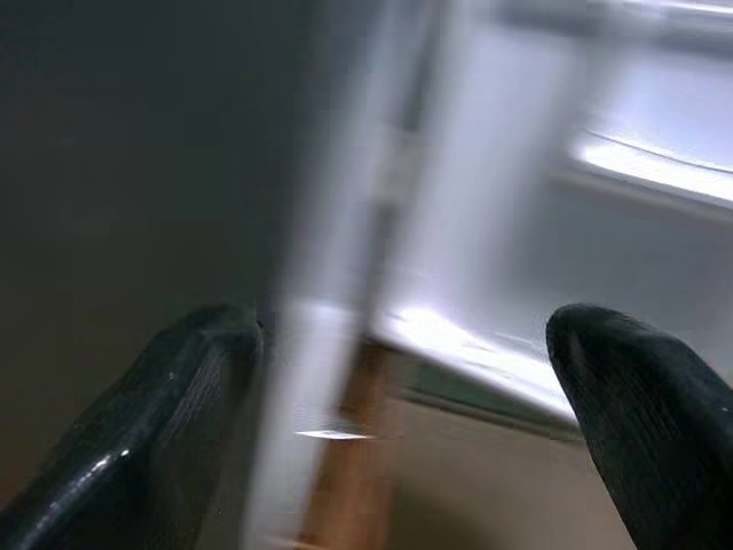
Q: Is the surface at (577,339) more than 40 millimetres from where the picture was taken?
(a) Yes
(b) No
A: (a) Yes
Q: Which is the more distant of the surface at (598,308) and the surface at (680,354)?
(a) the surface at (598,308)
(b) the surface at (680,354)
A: (a) the surface at (598,308)
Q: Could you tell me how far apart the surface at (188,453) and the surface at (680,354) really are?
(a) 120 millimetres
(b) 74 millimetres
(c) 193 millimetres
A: (b) 74 millimetres
